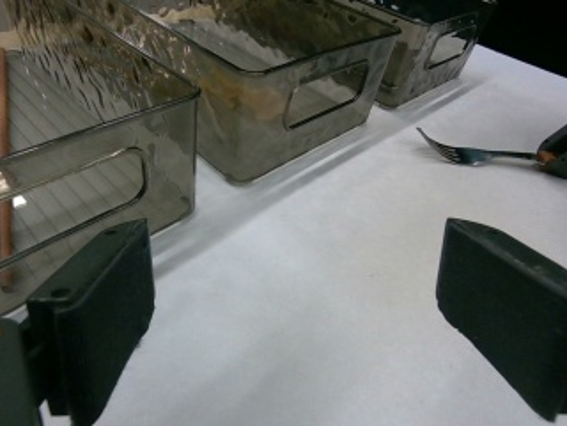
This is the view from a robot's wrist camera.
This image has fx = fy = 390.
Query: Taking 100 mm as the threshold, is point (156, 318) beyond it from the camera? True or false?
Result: true
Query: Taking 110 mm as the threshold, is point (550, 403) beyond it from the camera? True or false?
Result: false
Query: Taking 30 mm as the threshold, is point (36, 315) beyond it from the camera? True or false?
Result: true
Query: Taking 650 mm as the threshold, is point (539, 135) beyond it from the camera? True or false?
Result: false
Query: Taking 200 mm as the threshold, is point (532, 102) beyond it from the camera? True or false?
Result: true
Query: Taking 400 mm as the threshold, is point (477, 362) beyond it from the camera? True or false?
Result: false
